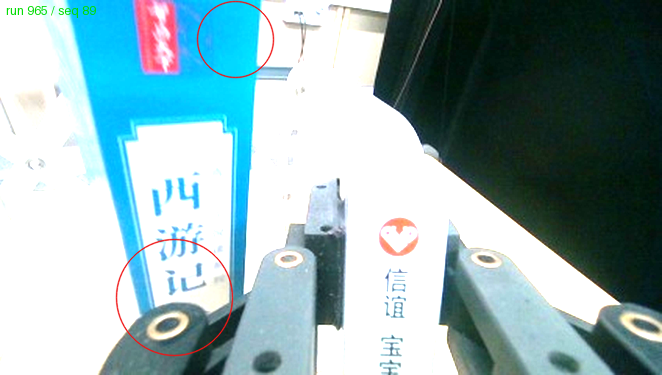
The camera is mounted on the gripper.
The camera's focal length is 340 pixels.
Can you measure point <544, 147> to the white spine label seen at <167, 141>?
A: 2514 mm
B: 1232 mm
B: 1232 mm

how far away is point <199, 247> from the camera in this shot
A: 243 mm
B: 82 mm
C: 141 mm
B: 82 mm

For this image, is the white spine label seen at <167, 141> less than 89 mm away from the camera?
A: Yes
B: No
A: Yes

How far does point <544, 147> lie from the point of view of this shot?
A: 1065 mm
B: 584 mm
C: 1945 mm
A: 1065 mm

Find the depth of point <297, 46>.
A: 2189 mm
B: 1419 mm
B: 1419 mm

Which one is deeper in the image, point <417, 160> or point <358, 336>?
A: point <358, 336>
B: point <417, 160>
B: point <417, 160>

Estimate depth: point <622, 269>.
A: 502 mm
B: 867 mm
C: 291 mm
B: 867 mm

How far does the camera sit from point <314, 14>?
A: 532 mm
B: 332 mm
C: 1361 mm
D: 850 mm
C: 1361 mm

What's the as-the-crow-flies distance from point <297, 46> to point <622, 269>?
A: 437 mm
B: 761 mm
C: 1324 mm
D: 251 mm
C: 1324 mm

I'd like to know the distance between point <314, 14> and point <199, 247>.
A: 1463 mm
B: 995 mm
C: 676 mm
A: 1463 mm

